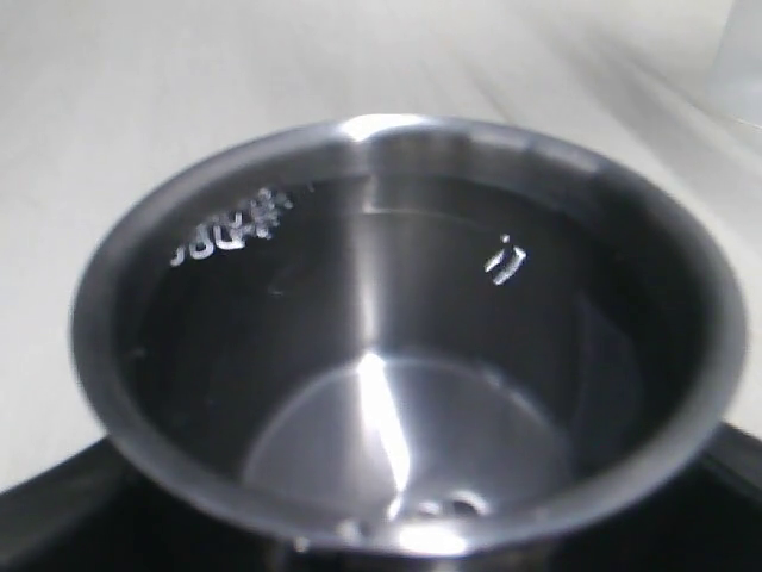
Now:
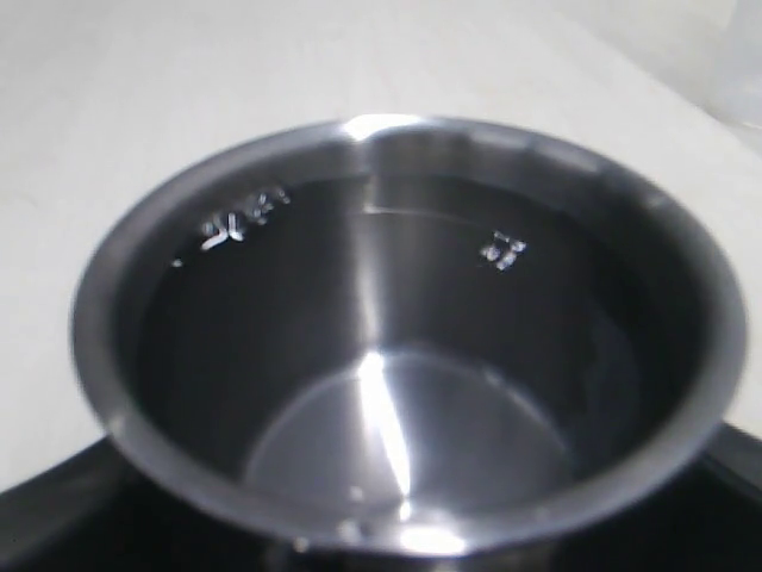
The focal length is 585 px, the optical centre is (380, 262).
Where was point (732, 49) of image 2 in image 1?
[729, 49]
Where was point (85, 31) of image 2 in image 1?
[81, 30]
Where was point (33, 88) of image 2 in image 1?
[30, 87]
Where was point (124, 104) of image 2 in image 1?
[121, 103]
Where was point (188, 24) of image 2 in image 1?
[185, 23]
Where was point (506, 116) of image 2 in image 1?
[504, 115]
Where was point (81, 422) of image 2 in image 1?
[81, 422]
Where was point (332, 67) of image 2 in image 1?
[330, 66]
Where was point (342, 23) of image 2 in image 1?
[339, 22]
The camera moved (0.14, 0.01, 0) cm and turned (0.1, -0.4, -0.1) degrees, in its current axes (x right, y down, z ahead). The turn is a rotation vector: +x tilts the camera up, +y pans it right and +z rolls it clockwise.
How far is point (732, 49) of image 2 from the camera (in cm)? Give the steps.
In image 1: (729, 49)
Lens distortion: small
Without the rotation = (729, 49) rotated by (-0.1, 0.4, 0.1) degrees = (735, 50)
Disparity in x = 735 - 732 = 3 px, too small to triangulate
Estimated depth ~ 26.6 cm
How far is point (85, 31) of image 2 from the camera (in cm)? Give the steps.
In image 1: (81, 30)
Lens distortion: small
Without the rotation = (81, 30) rotated by (-0.1, 0.4, 0.1) degrees = (87, 31)
Disparity in x = 87 - 85 = 2 px, too small to triangulate
Estimated depth ~ 34.4 cm
